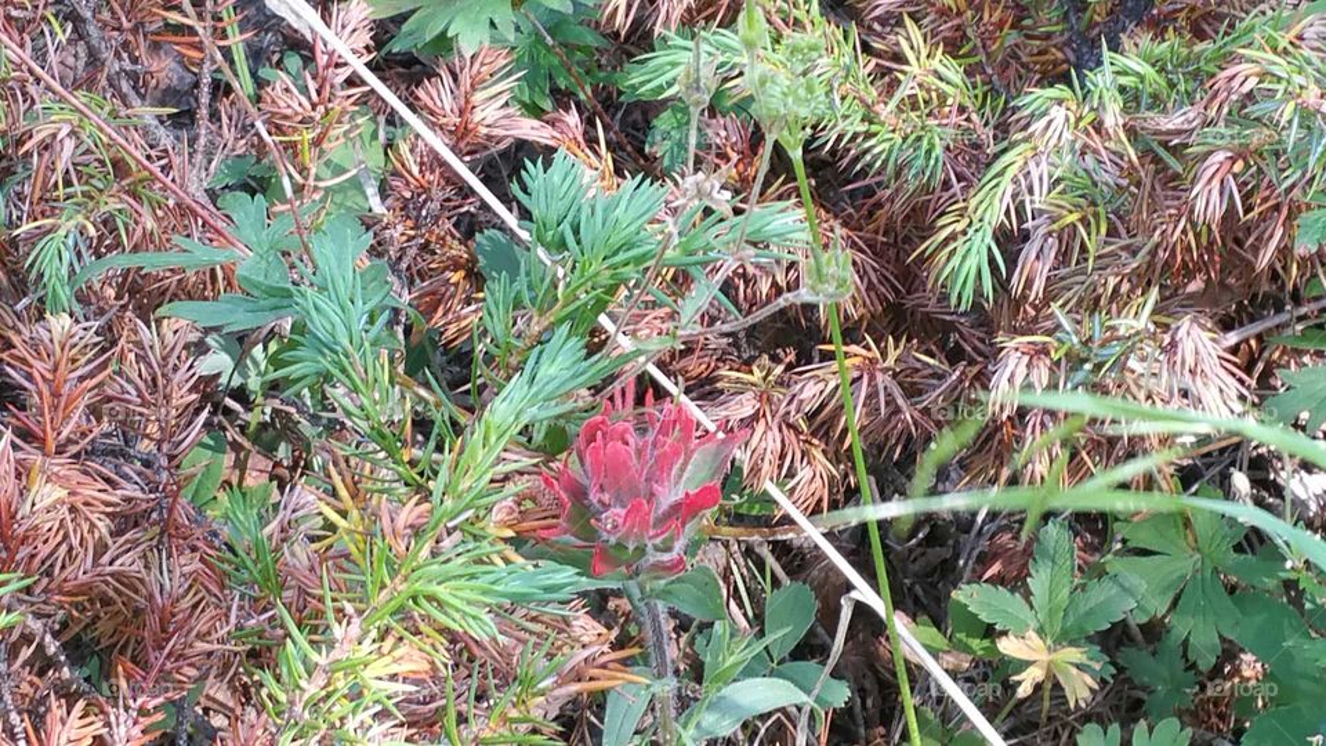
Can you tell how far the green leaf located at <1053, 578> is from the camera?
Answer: The depth is 50.4 centimeters.
